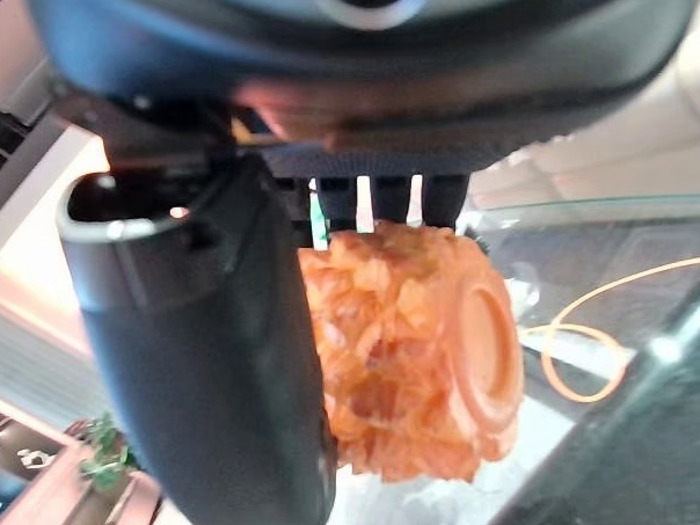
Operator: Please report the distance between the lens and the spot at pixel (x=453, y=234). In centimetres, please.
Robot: 11.2 centimetres
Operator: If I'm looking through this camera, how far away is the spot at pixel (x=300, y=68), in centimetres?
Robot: 4.5 centimetres
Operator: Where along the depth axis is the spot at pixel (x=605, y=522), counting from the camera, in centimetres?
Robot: 18.7 centimetres
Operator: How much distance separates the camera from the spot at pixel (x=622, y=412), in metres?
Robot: 0.216 metres
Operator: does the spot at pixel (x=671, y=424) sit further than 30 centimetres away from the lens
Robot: Nope
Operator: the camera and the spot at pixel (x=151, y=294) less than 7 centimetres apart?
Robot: Yep
